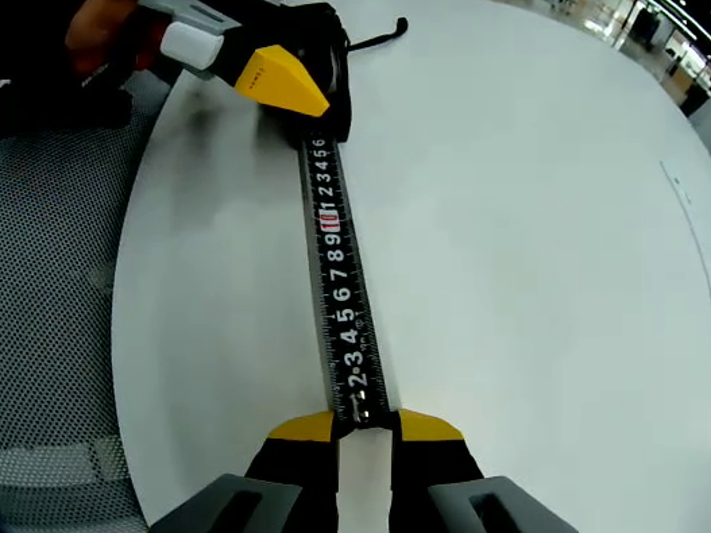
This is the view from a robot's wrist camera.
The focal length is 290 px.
Query: Determine whether the spot at pixel x=368, y=118 is positioned farther from the camera than the spot at pixel x=344, y=211. (Y/N)
Result: Y
Query: Which sits further from the lens, the spot at pixel x=514, y=405 or the spot at pixel x=343, y=85?
Result: The spot at pixel x=343, y=85
Query: Distance from the spot at pixel x=514, y=405 to the spot at pixel x=343, y=85, in centimetres?
Result: 20.9cm
Query: The spot at pixel x=296, y=290 — depth, in centimetres?
Result: 15.1cm
Query: Depth to the spot at pixel x=309, y=78, please. I need it in centimetres.
Result: 13.1cm
Query: How far into the scene is the spot at pixel x=180, y=369, counting from the camera, in centimetres?
Result: 13.8cm
Query: The spot at pixel x=368, y=118 and the spot at pixel x=344, y=211: distance, in centimetres?
Result: 9.0cm
